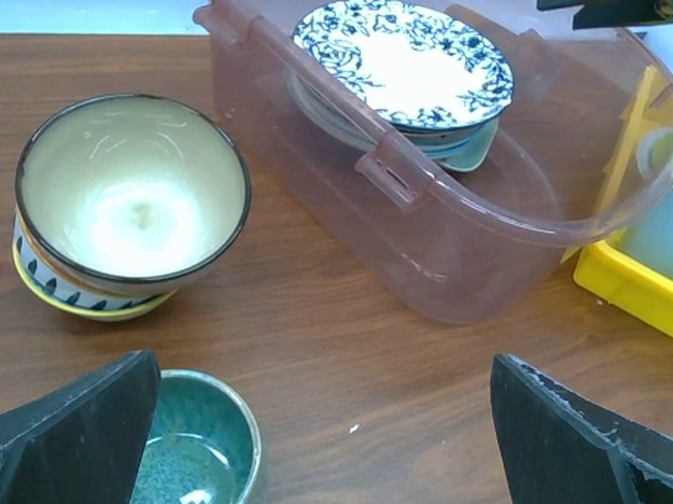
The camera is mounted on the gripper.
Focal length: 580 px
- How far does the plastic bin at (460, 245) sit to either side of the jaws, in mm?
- Right 79 mm
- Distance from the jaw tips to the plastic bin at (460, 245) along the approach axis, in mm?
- 182 mm
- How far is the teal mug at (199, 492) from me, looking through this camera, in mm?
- 351 mm
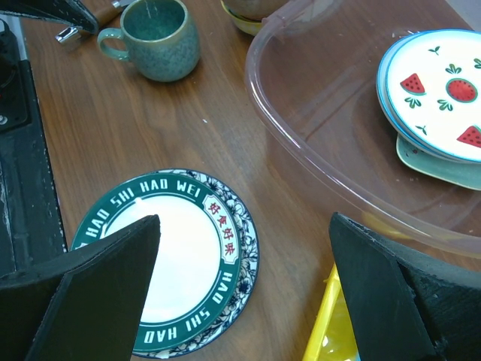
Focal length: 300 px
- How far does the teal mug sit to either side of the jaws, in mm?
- Left 141 mm
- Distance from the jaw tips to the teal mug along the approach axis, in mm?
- 406 mm
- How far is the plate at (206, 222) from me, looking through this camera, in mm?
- 361 mm
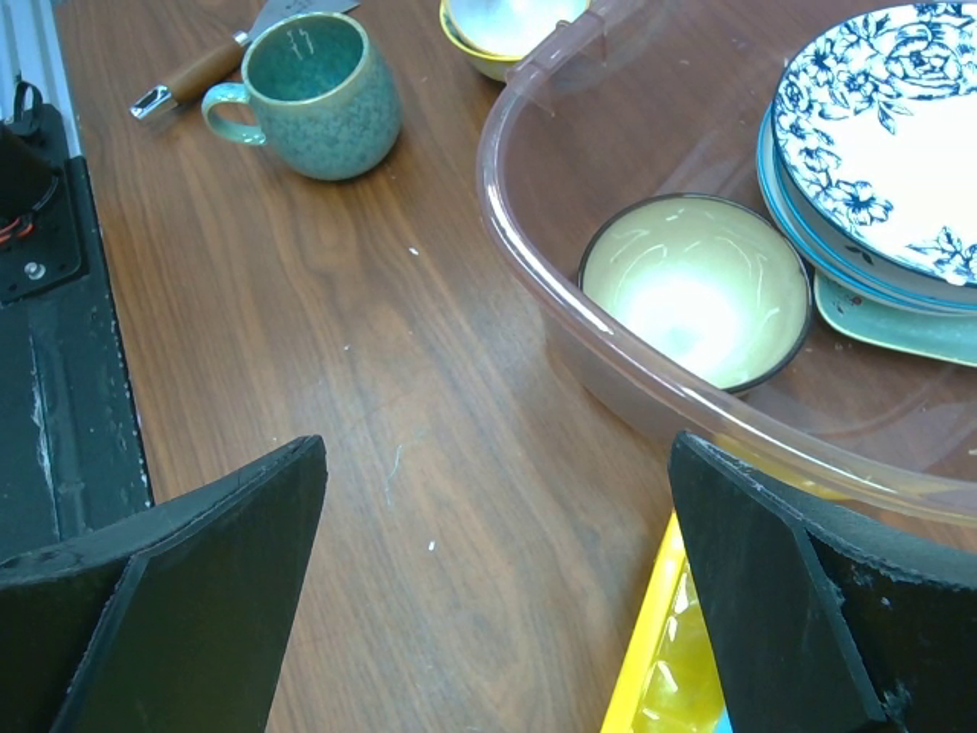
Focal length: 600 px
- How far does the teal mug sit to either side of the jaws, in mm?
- Left 154 mm
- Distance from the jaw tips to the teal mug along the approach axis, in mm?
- 384 mm
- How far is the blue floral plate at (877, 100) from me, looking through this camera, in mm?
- 369 mm
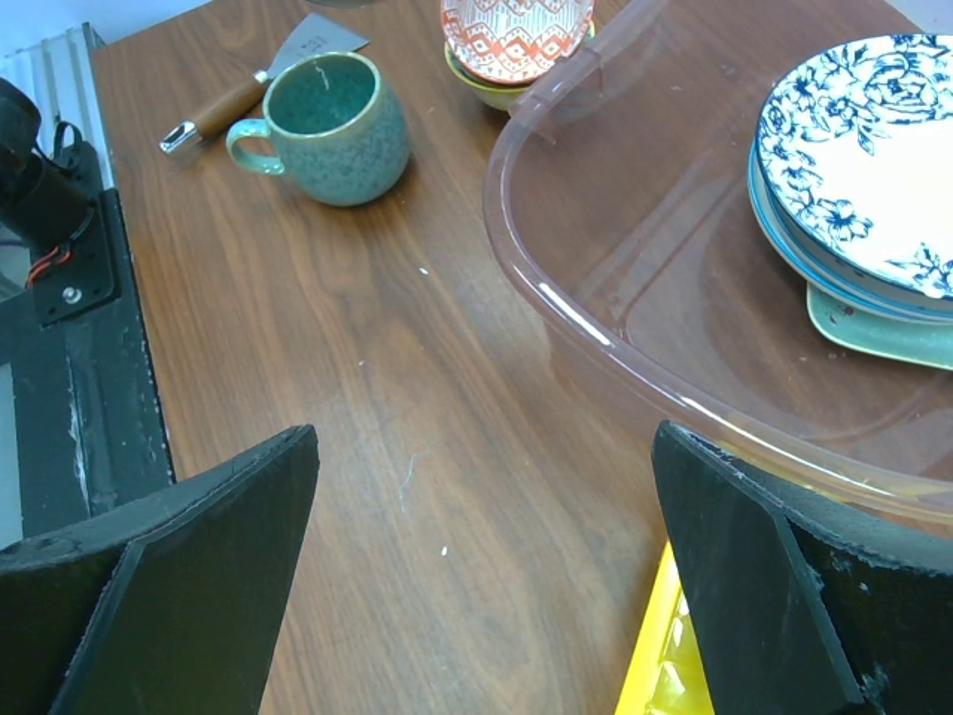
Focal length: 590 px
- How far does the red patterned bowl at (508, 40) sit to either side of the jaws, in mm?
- Right 18 mm
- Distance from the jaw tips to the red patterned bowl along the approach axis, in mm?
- 442 mm
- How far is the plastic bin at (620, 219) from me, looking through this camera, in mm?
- 460 mm
